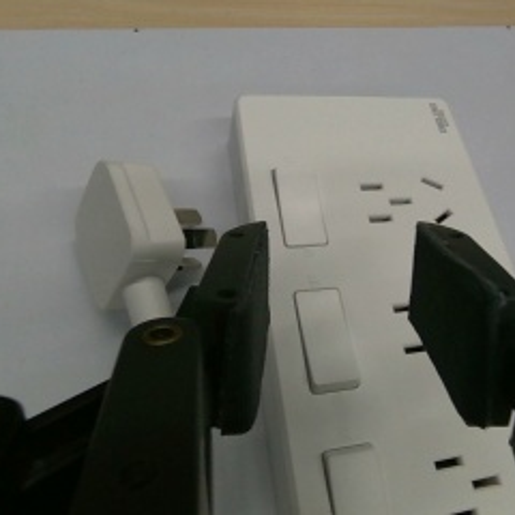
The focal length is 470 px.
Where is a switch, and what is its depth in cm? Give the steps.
Location: (333, 368)
Endpoints: (318, 291), (336, 390)
Span in the image = √((336 − 318)² + (390 − 291)²) = 101 px
True span ≈ 2.9 cm
Distance = focal length × true span / span in the image = 470 × 2.9 / 101 = 13.5 cm
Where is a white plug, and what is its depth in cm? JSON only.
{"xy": [129, 239], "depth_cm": 12.1}
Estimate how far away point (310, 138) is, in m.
0.164
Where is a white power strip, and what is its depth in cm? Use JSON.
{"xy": [355, 168], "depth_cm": 16.2}
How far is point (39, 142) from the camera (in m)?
0.171
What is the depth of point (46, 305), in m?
0.145
